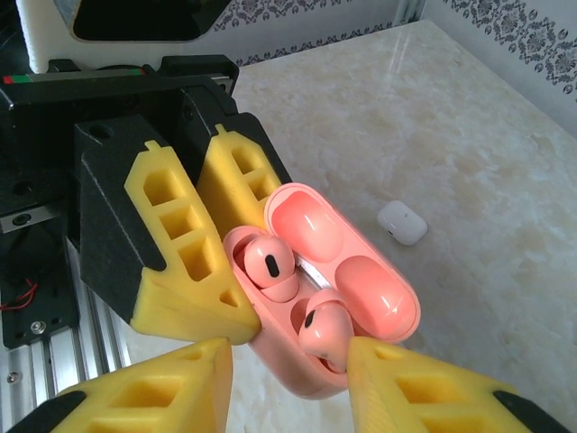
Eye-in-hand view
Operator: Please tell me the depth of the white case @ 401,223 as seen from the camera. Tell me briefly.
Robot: 43.8 cm from the camera.
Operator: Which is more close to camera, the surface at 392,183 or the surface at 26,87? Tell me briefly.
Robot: Should be the surface at 26,87.
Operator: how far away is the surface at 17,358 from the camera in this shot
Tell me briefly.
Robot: It's about 36.1 cm away.
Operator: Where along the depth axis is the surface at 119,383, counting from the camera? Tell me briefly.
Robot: 6.7 cm, roughly.
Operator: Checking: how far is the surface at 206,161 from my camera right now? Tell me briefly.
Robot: It's 12.5 cm away.
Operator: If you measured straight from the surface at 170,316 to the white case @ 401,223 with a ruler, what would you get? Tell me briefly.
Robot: Just about 38.0 cm.
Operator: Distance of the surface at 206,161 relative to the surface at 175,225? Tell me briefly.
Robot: The distance is about 3.1 cm.
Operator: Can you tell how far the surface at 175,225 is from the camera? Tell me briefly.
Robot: Somewhere near 10.3 cm.
